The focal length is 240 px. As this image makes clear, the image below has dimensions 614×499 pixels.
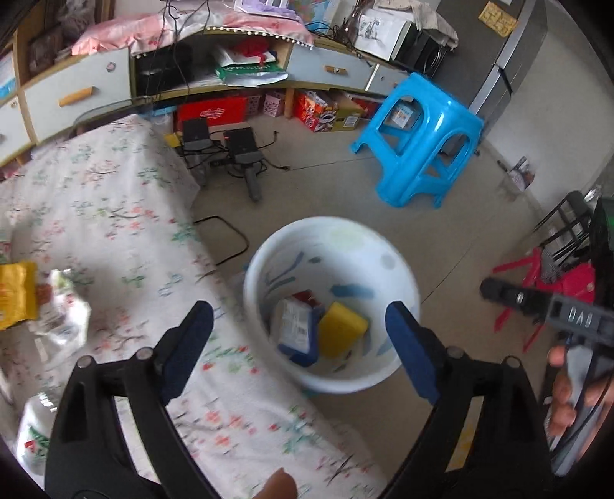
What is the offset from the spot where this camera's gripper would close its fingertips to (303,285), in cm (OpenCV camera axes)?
(0.9, 3.7, 25.3)

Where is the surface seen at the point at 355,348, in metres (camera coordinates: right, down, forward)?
(0.085, 0.157, 0.314)

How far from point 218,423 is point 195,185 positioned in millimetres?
447

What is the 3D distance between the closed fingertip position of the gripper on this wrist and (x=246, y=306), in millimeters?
80

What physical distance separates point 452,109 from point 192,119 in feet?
2.69

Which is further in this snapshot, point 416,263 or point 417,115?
point 417,115

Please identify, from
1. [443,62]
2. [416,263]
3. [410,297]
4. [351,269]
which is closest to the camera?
[410,297]

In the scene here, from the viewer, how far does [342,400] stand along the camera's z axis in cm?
42.4

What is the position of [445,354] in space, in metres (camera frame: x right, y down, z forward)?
(0.052, 0.040, 0.064)

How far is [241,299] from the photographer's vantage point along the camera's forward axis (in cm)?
20.1

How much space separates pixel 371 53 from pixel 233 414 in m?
1.36

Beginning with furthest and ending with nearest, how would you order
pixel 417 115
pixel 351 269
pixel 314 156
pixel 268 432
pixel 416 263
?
1. pixel 417 115
2. pixel 314 156
3. pixel 416 263
4. pixel 351 269
5. pixel 268 432

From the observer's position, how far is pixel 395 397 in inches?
17.62

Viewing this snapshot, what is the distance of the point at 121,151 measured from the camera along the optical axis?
0.23 m

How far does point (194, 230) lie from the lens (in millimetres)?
215

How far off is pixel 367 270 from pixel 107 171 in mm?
358

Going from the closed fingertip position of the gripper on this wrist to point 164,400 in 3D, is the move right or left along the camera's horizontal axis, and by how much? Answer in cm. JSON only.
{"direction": "left", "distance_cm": 4.3}

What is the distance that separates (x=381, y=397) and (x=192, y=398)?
1.603ft

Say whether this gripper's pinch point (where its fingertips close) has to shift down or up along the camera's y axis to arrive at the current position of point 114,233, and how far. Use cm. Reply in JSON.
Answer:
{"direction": "up", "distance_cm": 4.3}

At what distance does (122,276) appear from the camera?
15.9 cm

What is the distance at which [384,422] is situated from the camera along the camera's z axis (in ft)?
1.34

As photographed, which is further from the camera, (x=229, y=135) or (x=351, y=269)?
(x=229, y=135)

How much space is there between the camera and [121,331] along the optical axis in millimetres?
136

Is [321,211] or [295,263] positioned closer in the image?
[295,263]

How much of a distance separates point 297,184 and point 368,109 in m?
0.79

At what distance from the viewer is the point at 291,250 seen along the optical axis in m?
0.28

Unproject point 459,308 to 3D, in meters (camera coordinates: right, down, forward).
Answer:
(0.554, 0.229, 0.649)
